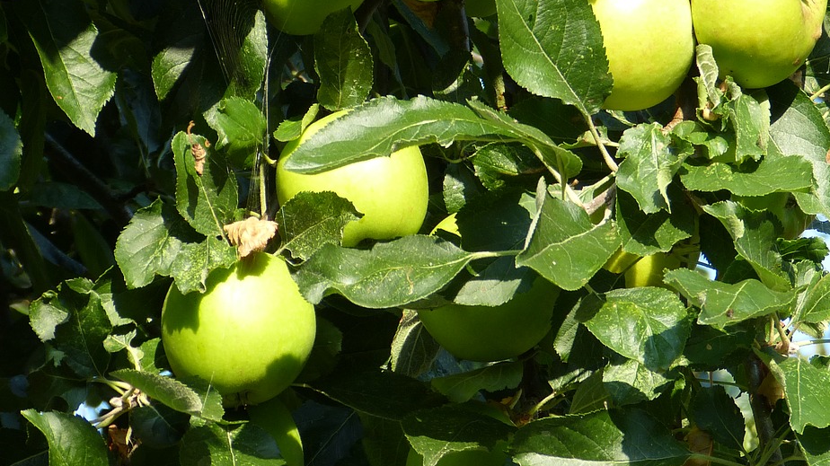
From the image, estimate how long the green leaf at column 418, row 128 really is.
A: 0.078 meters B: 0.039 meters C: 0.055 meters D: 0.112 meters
D
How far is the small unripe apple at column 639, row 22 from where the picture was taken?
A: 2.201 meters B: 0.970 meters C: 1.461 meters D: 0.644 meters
D
